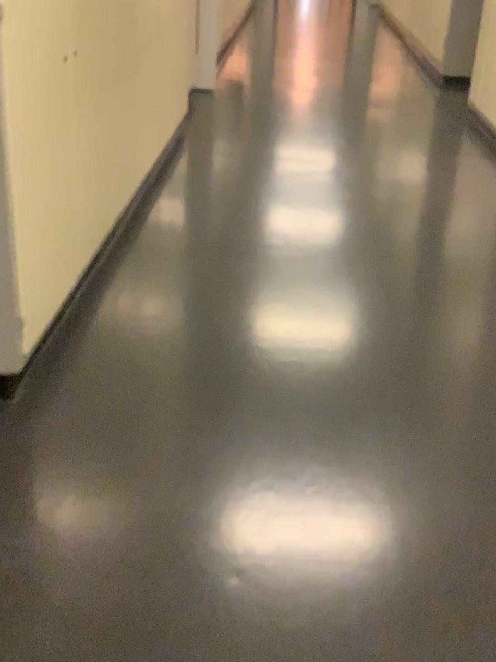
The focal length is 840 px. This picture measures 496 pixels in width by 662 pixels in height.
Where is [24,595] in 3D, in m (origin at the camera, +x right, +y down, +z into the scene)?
(-0.49, 0.58, 1.90)

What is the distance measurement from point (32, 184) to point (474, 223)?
264cm

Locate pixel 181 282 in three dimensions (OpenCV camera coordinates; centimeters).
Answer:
(-28, -20, 350)

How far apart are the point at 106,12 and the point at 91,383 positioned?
1.54m

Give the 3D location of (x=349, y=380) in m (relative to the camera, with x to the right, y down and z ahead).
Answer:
(0.34, 0.16, 2.82)

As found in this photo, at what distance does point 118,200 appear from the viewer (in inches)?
157

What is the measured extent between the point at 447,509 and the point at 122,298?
1.62 meters

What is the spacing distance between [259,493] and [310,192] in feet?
9.05

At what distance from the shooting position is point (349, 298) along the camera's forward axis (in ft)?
11.3

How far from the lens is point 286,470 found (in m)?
2.36

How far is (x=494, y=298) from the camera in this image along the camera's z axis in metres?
3.52

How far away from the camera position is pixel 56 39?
102 inches

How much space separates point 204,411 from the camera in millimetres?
2611

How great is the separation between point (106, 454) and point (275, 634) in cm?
78

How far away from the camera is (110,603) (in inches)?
74.3

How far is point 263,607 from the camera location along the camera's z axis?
74.7 inches

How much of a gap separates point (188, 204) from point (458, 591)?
2879mm

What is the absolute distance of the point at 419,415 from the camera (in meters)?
2.65
